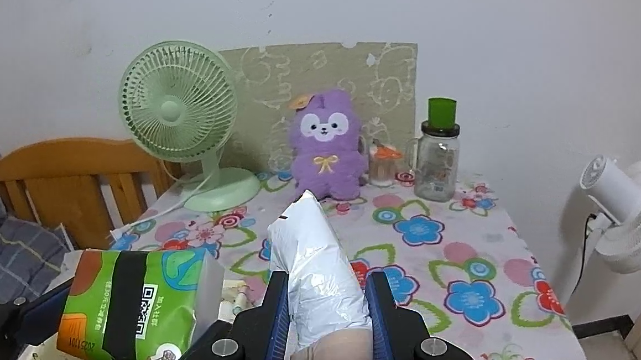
**Question:** Would swinging the camera right bring the green lid closer to the middle of the image?
**Answer:** yes

**Question:** For a viewer looking at a mirror reflection of this photo, which item sits on the right-hand side, the purple plush toy or the green lid?
**Answer:** the purple plush toy

**Question:** In a y-up frame laid over the photo, is the y component of the offset vector from the green lid toward the purple plush toy positive or negative?
**Answer:** negative

